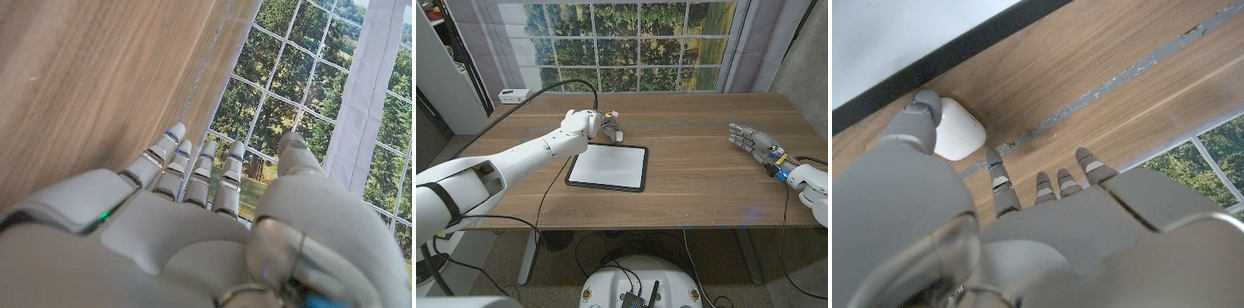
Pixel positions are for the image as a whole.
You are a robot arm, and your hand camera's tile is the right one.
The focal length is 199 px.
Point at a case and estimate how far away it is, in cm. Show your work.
Pixel: (959, 130)
Edges: (956, 160), (965, 109)
Size in the image = √((965 - 956)² + (160 - 109)²) = 52 px
Physical size ≈ 4.4 cm
Distance = focal length × physical size / size in the image = 199 × 4.4 / 52 = 16.8 cm
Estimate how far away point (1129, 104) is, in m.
0.242
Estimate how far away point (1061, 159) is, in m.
0.298
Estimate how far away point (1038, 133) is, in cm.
22.6
